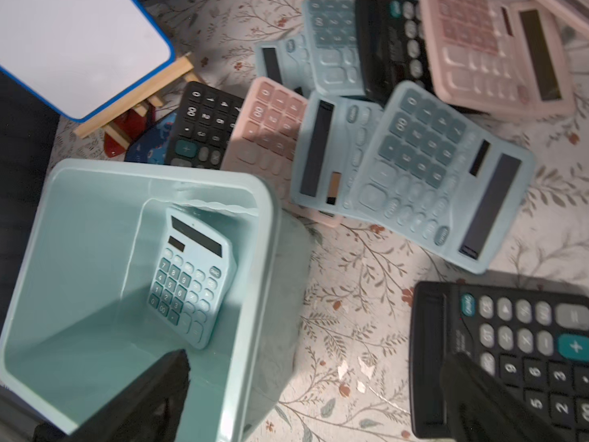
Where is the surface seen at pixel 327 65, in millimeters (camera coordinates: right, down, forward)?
(35, -152, 276)

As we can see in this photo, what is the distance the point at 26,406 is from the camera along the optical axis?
1.694 ft

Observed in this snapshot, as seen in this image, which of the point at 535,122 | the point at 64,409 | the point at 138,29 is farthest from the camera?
the point at 138,29

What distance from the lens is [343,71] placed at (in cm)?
27.5

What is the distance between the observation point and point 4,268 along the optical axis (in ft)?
1.906

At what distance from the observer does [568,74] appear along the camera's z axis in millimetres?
239

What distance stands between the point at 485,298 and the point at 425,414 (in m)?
0.105

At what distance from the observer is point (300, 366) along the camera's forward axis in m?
0.313

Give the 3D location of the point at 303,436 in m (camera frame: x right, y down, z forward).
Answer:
(0.011, 0.218, 0.301)

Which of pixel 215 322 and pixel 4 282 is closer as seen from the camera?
pixel 215 322

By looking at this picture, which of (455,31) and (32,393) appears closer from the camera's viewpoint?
(455,31)

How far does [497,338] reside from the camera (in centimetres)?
21.9

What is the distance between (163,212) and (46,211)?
0.124 meters

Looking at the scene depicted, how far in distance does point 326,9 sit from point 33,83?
1.283ft

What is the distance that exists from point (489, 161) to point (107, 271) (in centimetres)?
45.0

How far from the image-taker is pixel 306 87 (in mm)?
340

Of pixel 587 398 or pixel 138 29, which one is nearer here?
pixel 587 398

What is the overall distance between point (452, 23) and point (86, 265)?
453mm

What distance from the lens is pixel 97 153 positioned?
0.546 m

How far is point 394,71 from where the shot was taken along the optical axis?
24.9 centimetres

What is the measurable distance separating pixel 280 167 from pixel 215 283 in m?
0.157

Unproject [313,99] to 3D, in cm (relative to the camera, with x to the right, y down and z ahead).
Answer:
(2.1, -12.0, 28.3)

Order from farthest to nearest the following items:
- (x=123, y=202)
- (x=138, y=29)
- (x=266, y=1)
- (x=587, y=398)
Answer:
(x=266, y=1)
(x=123, y=202)
(x=138, y=29)
(x=587, y=398)
